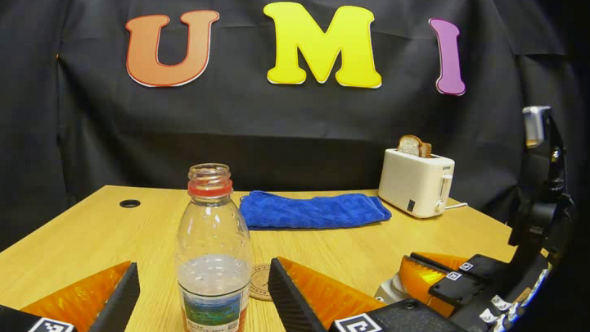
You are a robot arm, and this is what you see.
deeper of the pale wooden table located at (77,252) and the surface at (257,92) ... the surface at (257,92)
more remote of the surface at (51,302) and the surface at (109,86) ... the surface at (109,86)
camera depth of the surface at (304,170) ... 71.0 cm
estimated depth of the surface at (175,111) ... 61.1 cm
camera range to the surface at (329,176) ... 73.7 cm
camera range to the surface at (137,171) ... 63.3 cm
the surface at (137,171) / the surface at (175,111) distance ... 22.8 cm
